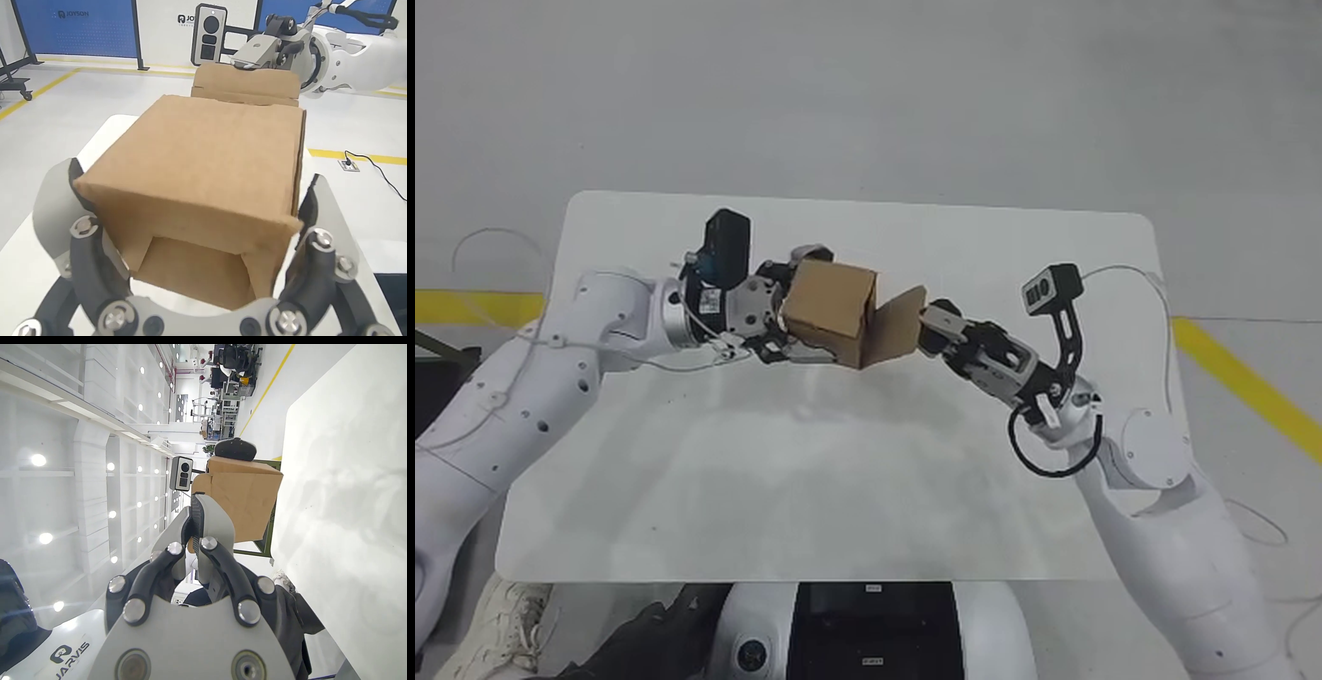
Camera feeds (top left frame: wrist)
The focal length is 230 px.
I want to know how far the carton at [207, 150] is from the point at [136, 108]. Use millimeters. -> About 2161 millimeters, straight-line.
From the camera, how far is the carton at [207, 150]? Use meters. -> Its depth is about 0.102 meters.
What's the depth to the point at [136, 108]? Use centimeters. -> The point at [136, 108] sits about 209.6 centimeters away.
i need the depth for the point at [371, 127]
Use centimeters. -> 212.2 centimeters, roughly.
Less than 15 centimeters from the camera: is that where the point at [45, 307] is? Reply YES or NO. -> YES
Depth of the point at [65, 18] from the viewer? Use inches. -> The camera is 104.7 inches from the point at [65, 18].
